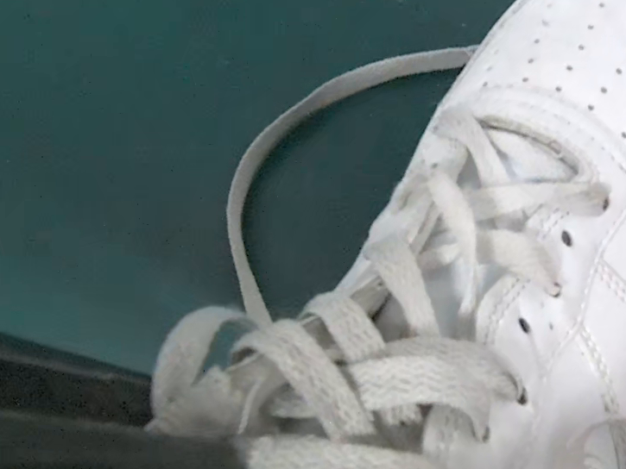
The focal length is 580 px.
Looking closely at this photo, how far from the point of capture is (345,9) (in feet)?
0.878

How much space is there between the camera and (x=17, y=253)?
0.285 metres

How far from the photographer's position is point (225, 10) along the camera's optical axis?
0.290 metres

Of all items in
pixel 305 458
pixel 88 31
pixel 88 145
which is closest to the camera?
pixel 305 458

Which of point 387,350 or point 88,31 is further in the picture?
point 88,31

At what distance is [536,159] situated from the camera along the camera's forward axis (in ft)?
0.457

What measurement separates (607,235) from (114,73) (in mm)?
239

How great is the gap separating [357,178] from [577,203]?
11.6 cm

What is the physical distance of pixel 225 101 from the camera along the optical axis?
0.273 meters

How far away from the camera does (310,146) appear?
250 mm

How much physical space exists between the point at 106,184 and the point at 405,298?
0.199 metres

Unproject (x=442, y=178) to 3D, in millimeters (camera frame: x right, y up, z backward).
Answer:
(31, 12, -136)

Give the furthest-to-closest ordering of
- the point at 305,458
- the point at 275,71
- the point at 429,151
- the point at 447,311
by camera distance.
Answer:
the point at 275,71
the point at 429,151
the point at 447,311
the point at 305,458

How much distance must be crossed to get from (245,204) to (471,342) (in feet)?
0.514

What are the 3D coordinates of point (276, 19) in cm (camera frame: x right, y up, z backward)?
(-1.2, 8.6, -27.9)

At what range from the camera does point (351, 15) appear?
26.5cm

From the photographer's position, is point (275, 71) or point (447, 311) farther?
point (275, 71)

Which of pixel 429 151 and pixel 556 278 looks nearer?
pixel 556 278

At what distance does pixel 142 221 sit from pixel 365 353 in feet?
0.604

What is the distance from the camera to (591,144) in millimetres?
140

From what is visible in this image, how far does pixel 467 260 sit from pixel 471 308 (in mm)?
10

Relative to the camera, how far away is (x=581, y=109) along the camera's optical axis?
0.478ft

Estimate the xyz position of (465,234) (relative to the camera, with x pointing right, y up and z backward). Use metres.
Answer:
(0.034, 0.000, -0.124)
